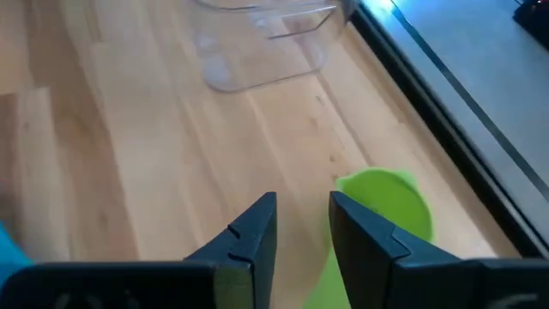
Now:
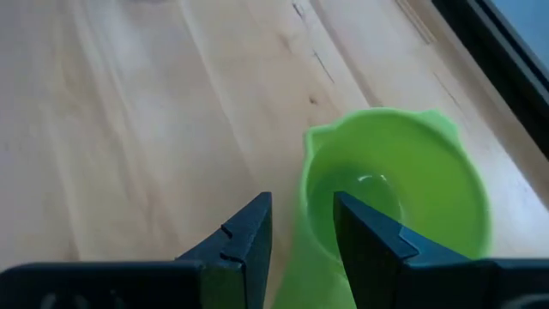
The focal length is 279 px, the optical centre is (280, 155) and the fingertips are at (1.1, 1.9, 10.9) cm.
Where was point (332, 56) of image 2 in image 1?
[342, 130]
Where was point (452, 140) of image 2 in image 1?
[415, 189]
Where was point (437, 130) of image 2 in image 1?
[407, 182]
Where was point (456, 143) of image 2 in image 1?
[418, 191]
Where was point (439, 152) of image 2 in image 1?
[411, 198]
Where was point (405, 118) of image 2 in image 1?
[389, 176]
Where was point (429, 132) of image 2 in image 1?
[403, 184]
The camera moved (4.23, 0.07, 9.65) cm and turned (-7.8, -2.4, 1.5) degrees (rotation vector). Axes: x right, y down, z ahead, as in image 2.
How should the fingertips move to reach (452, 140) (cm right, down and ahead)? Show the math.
In image 1: (415, 189)
Lens distortion: small
With the camera's turn undone = (415, 189) rotated by (7.8, 2.4, -1.5) degrees = (429, 147)
Parallax in x = 429 − 452 = -23 px
Pixels from centre = 429 − 280 = 149 px
Depth = (focal length × move right − pixels from centre × move ahead) ÷ parallax = (279 × 4.23 − 149 × 9.65) ÷ (-23) = (1180.17 − 1437.85) ÷ (-23) = -257.68 ÷ (-23) = 11.2 cm
Right of the camera = (x − centre x) × depth ÷ focal length = (452 − 280) × 11.2 ÷ 279 = 6.9 cm
Down from the camera = (y − centre y) × depth ÷ focal length = (140 − 155) × 11.2 ÷ 279 = -0.6 cm
From the fingertips = (right, down, depth) − fingertips = (6.9, -0.6, 11.2) − (1.1, 1.9, 10.9) = (5.8, -2.5, 0.3) cm
Would closing now pinch that exact spot? no
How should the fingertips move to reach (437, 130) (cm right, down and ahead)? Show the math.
In image 1: (407, 182)
Lens distortion: small
With the camera's turn undone = (407, 182) rotated by (7.8, 2.4, -1.5) degrees = (421, 141)
Parallax in x = 421 − 437 = -16 px
Pixels from centre = 421 − 280 = 141 px
Depth = (focal length × move right − pixels from centre × move ahead) ÷ parallax = (279 × 4.23 − 141 × 9.65) ÷ (-16) = (1180.17 − 1360.65) ÷ (-16) = -180.48 ÷ (-16) = 11.3 cm
Right of the camera = (x − centre x) × depth ÷ focal length = (437 − 280) × 11.3 ÷ 279 = 6.4 cm
Down from the camera = (y − centre y) × depth ÷ focal length = (130 − 155) × 11.3 ÷ 279 = -1.0 cm
From the fingertips = (right, down, depth) − fingertips = (6.4, -1.0, 11.3) − (1.1, 1.9, 10.9) = (5.3, -2.9, 0.4) cm
Would closing now pinch that exact spot? no
